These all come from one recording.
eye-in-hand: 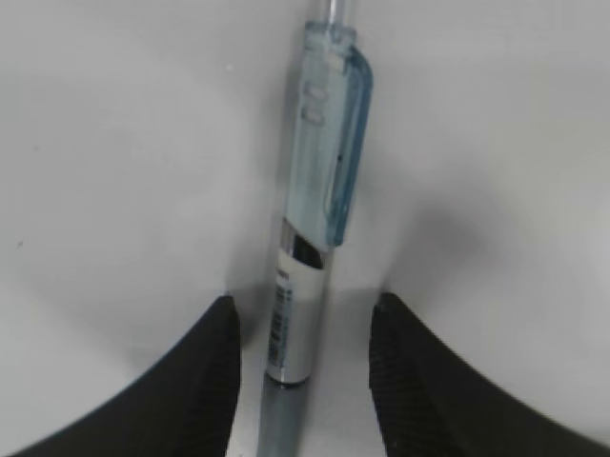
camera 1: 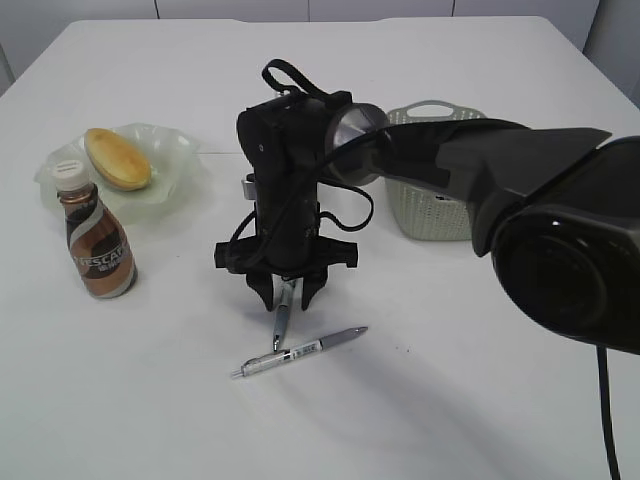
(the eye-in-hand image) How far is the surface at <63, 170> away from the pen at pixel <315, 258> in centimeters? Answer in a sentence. The vector from the surface at <63, 170> to the pen at pixel <315, 258> has a length of 6.4 cm.
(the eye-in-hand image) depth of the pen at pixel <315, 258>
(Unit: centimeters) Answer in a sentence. The pen at pixel <315, 258> appears at a camera distance of 10.8 cm.
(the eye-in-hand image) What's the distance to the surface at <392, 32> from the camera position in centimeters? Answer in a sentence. Relative to the camera, the surface at <392, 32> sits at a depth of 10.0 cm.
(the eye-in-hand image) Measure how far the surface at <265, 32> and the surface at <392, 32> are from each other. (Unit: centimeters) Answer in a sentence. The straight-line distance between the surface at <265, 32> and the surface at <392, 32> is 2.7 cm.
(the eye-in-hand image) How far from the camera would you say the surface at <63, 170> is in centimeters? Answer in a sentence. The range from the camera to the surface at <63, 170> is 11.3 cm.
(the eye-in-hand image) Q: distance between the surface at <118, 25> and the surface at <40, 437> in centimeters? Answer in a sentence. Measured in 3D, the distance from the surface at <118, 25> to the surface at <40, 437> is 12.1 cm.
